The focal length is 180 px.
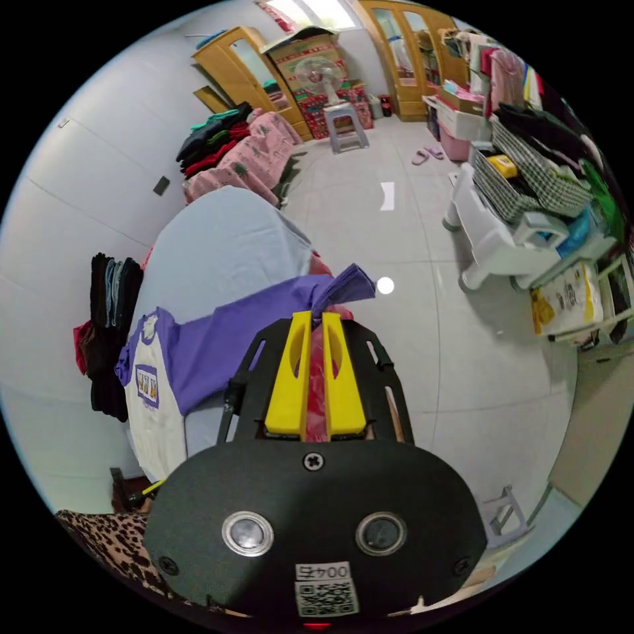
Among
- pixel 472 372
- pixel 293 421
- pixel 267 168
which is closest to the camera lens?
pixel 293 421

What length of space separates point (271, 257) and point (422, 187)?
150.1 centimetres

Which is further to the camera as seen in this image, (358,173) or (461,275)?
(358,173)

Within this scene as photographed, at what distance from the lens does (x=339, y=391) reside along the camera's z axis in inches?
2.85

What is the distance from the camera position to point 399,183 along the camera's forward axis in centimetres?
116.9

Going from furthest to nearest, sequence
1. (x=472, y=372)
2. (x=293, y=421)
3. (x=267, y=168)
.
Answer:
(x=267, y=168) > (x=472, y=372) > (x=293, y=421)

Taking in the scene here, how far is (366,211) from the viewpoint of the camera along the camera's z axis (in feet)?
3.991

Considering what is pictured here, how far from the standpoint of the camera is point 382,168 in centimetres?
126.1

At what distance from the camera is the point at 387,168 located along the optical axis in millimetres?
1243

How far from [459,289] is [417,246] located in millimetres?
379

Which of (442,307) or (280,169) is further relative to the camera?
(280,169)

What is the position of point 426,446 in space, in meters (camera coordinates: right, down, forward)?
(0.610, 0.698, 0.788)

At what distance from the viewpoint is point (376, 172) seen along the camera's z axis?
1.272 meters

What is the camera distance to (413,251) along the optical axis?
1.035 meters

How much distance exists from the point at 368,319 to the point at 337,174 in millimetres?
1442

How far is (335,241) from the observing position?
4.110 ft

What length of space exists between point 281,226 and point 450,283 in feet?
3.344

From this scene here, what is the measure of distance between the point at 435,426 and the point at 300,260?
3.524 feet

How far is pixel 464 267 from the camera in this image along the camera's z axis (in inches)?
35.22

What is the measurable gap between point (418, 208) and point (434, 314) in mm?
801

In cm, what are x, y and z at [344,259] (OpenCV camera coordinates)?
(17.9, -42.4, 119.4)

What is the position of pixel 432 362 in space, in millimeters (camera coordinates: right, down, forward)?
(630, 224, 879)
